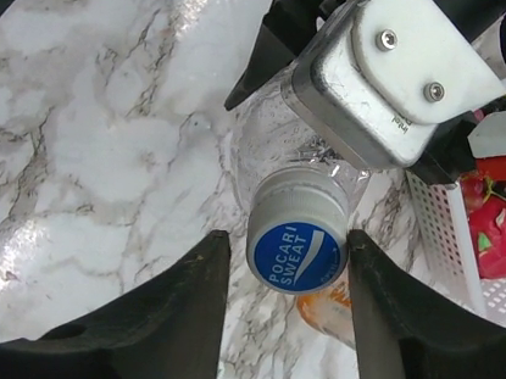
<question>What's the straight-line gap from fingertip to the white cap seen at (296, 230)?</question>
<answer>1.7 centimeters</answer>
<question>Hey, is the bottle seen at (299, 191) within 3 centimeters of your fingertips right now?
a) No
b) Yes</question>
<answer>b</answer>
